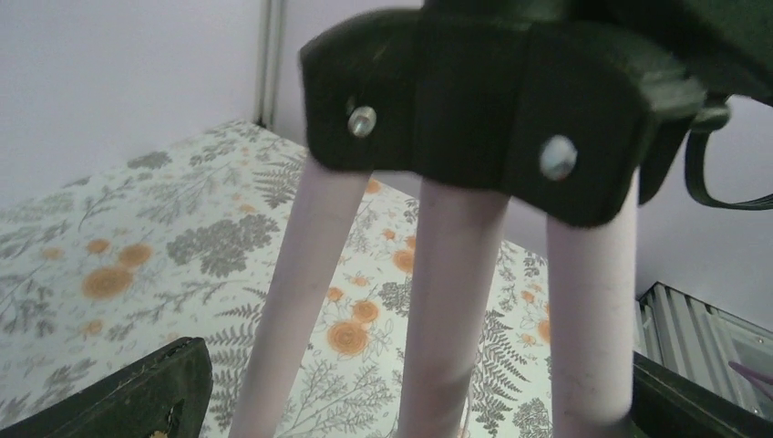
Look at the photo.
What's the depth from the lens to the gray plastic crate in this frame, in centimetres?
52.3
